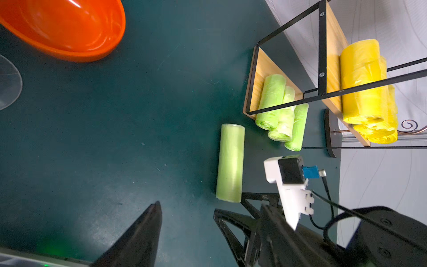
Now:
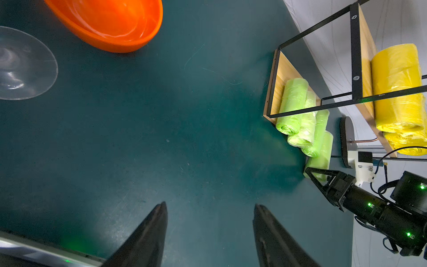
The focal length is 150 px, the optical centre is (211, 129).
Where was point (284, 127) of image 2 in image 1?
[263, 123]
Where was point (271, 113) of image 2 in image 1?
[251, 109]
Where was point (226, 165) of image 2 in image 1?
[206, 164]
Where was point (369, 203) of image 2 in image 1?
moved
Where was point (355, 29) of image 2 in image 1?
[322, 26]
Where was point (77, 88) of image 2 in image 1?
[44, 99]
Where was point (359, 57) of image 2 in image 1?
[324, 54]
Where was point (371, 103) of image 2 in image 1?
[338, 97]
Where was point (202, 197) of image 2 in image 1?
[181, 196]
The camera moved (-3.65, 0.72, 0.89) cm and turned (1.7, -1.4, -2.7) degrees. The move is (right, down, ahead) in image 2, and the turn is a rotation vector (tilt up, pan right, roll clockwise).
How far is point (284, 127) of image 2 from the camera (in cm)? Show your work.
Same point in image 1: (263, 123)
Lens distortion: small
Without the rotation = (263, 123) rotated by (-1.7, 1.4, 2.7) degrees = (267, 130)
Parallax in x = 267 - 284 = -17 px
Pixels from centre = 267 - 211 = 56 px
Depth = (focal length * move right - pixels from centre * move ahead) / parallax = (150 * (-3.65) - 56 * 0.89) / (-17) = (-547.5 - 49.84) / (-17) = -597.34 / (-17) = 35.1 cm
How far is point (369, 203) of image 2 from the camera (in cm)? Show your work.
Same point in image 1: it moved, so can't triangulate
Estimated depth ≈ 30.9 cm
